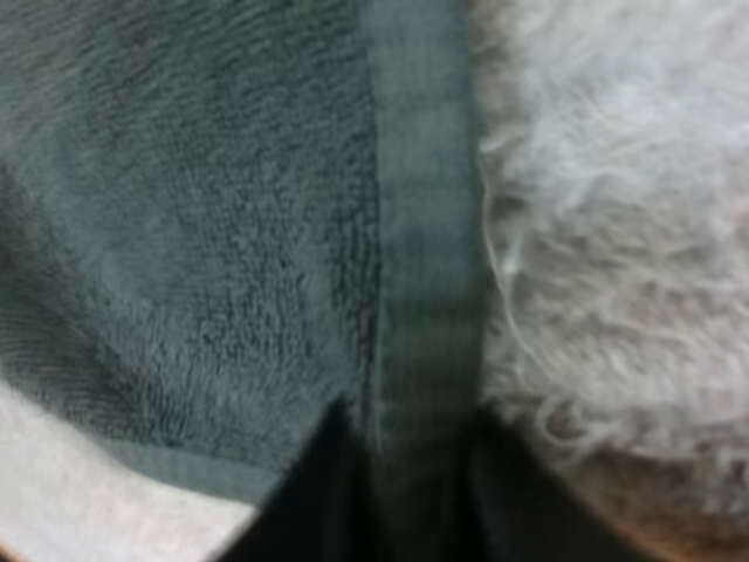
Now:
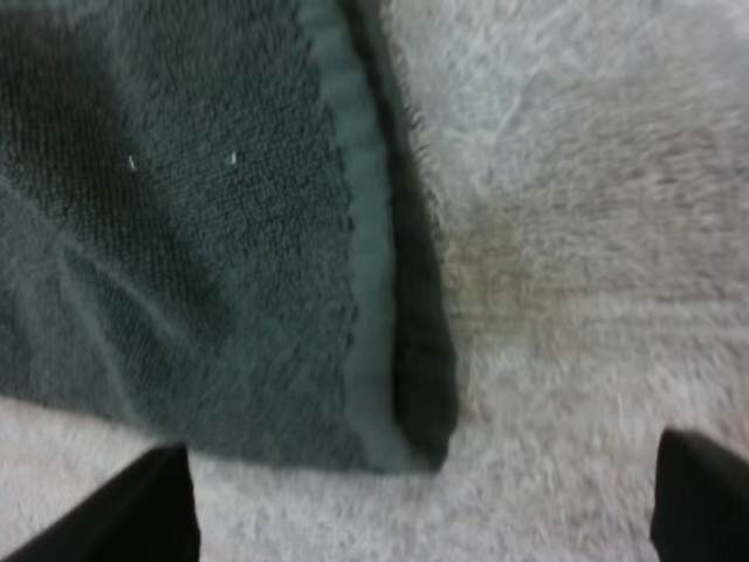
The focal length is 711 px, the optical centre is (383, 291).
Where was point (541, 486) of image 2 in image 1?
out of view
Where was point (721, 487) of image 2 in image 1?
on the gripper
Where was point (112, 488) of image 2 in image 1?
on the gripper
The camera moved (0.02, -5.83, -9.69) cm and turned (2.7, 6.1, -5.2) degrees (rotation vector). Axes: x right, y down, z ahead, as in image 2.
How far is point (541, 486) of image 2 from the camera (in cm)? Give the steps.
Same point in image 1: out of view, so can't triangulate
Estimated depth ~ 17.2 cm
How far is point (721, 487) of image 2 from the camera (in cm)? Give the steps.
Same point in image 1: it moves with the camera, so can't triangulate
Estimated depth ~ 9.0 cm
